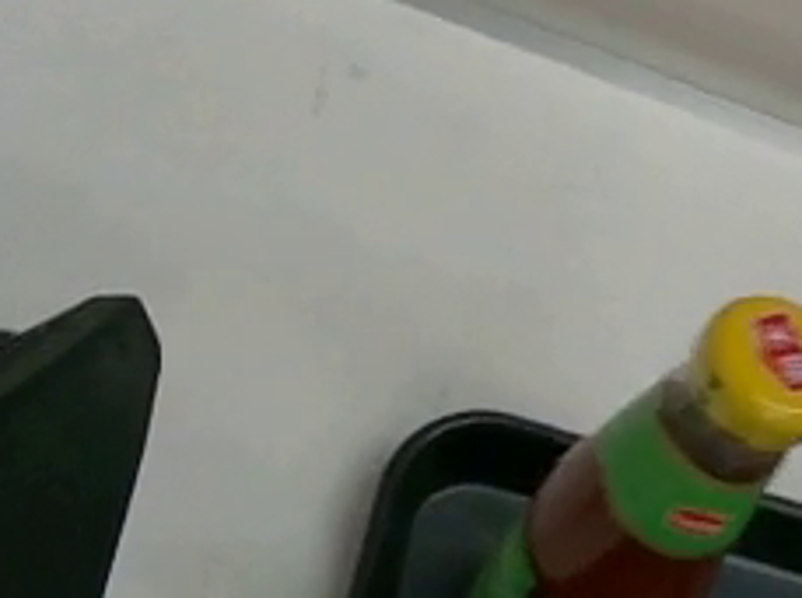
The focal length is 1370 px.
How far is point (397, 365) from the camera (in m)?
0.481
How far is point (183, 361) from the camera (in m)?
0.457
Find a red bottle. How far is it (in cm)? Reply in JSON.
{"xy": [618, 550], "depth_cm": 33.4}
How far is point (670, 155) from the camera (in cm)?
58.2
